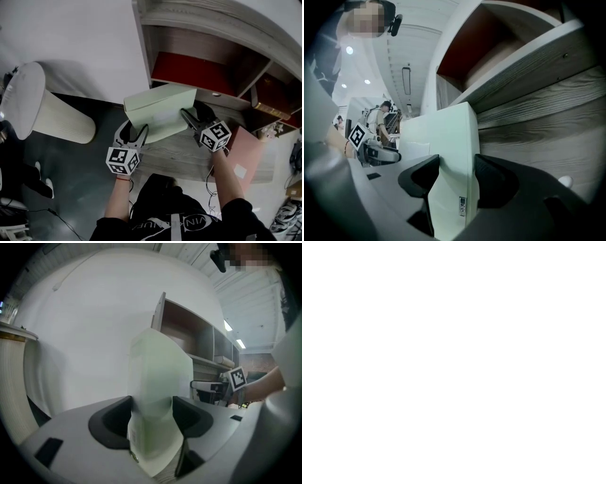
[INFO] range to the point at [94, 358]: 30.2 cm.
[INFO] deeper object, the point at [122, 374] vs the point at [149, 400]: The point at [122, 374].
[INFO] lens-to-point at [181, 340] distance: 39.8 cm.
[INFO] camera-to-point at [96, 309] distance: 28.7 cm.
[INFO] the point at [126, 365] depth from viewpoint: 34.3 cm.
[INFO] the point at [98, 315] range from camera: 29.4 cm.
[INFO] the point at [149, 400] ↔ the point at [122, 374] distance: 30.2 cm.
